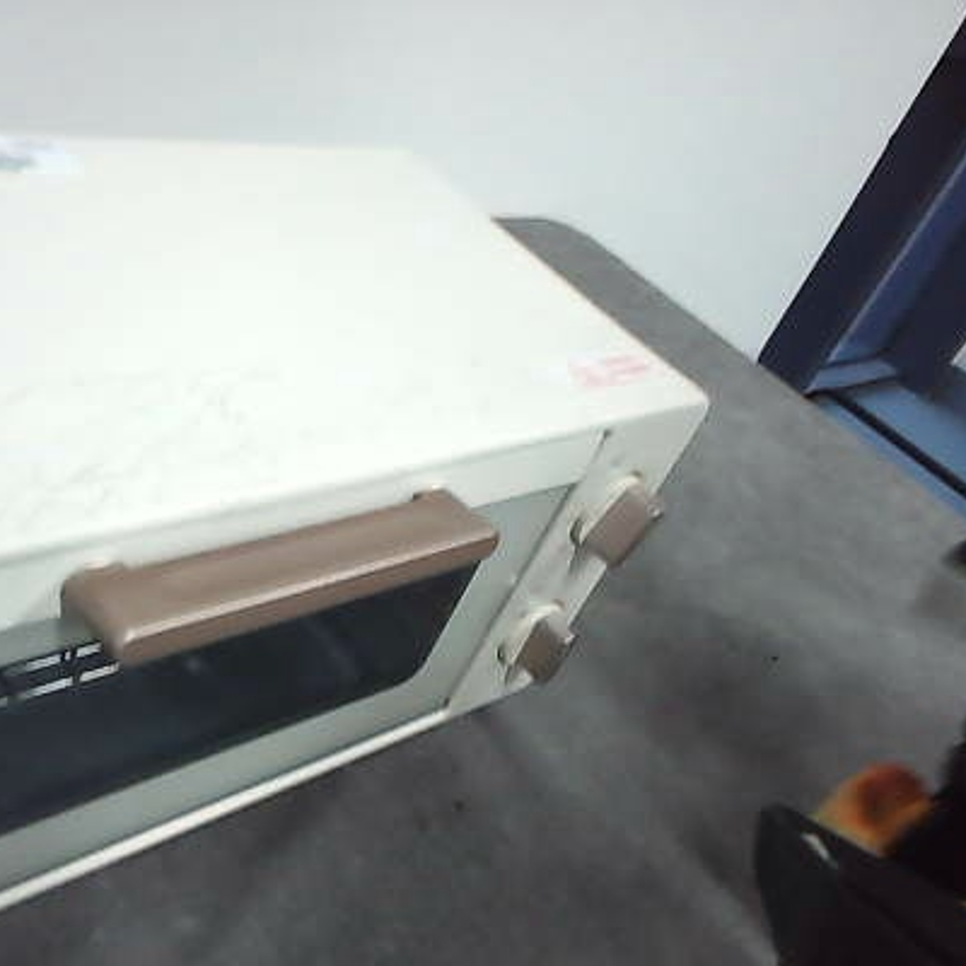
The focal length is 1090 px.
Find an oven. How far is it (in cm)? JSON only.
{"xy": [95, 438], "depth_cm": 29.0}
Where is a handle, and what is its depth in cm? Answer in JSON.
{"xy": [278, 578], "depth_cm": 29.1}
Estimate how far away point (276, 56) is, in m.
0.788
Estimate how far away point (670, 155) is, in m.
1.204
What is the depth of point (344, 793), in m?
0.497
